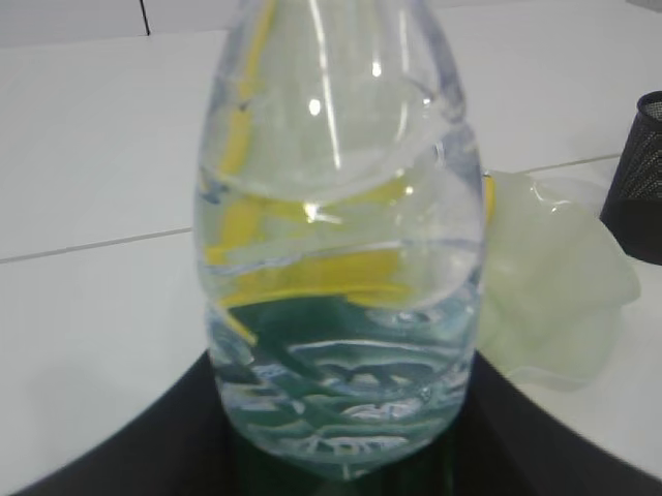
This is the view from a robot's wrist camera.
Operator: If you stretched a string from the surface at (22, 57) straight to the surface at (235, 419), how long would it be (centimeters)? Use a full sentence.
Robot: The vector from the surface at (22, 57) to the surface at (235, 419) has a length of 88 centimeters.
Operator: How much further from the lens than the surface at (203, 388) is the surface at (22, 57) (centimeters)? Use a full sentence.
Robot: Along the viewing axis, the surface at (22, 57) lies beyond the surface at (203, 388) by 70 centimeters.
Operator: How much distance separates the camera from the surface at (598, 371) (centimeters)? Use a full sentence.
Robot: The distance between the lens and the surface at (598, 371) is 30 centimeters.
Operator: checking depth order, the surface at (602, 413) or the surface at (126, 447) nearer the camera? Use a full sentence.
Robot: Comparing the surface at (602, 413) with the surface at (126, 447), the nearer to the camera is the surface at (126, 447).
Operator: I want to know how far the surface at (235, 419) is from the camera. Measure in centimeters. Use a full sentence.
Robot: As far as I can tell, the surface at (235, 419) is 10 centimeters from the camera.
Operator: How much is the distance from the surface at (126, 447) to the surface at (602, 413) (centimeters)? Use a full sentence.
Robot: Measured point to point, the surface at (126, 447) and the surface at (602, 413) are 28 centimeters apart.
Operator: How far is it from the surface at (480, 297) over to the surface at (203, 388) (centimeters)? Use a full sentence.
Robot: In the real scene, the surface at (480, 297) and the surface at (203, 388) are separated by 28 centimeters, point to point.
Operator: At what distance from the camera does the surface at (480, 297) appear (centimeters)? Use a full sentence.
Robot: From the lens, the surface at (480, 297) is about 34 centimeters away.
